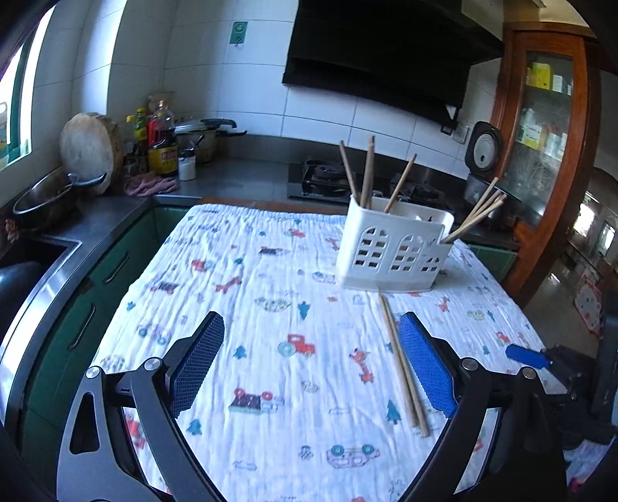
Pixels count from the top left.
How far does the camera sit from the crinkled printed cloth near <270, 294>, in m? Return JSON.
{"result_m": 0.351}
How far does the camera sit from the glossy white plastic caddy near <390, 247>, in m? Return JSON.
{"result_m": 0.349}
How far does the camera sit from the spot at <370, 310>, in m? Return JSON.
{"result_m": 0.352}
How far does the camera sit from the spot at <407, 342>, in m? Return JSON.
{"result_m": 0.102}
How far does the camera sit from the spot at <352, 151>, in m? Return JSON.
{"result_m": 1.088}
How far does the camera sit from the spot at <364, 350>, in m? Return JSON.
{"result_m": 0.288}
